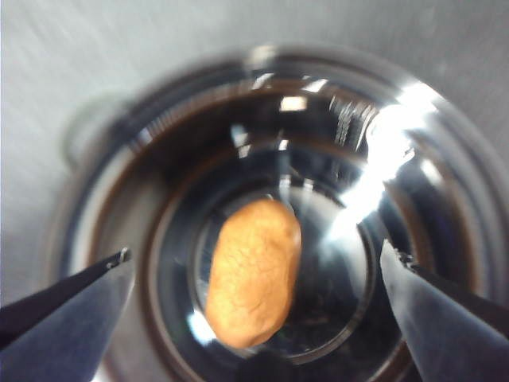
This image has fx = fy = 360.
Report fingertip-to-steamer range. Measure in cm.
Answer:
Roughly 15.1 cm
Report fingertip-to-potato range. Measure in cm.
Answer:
Roughly 6.8 cm
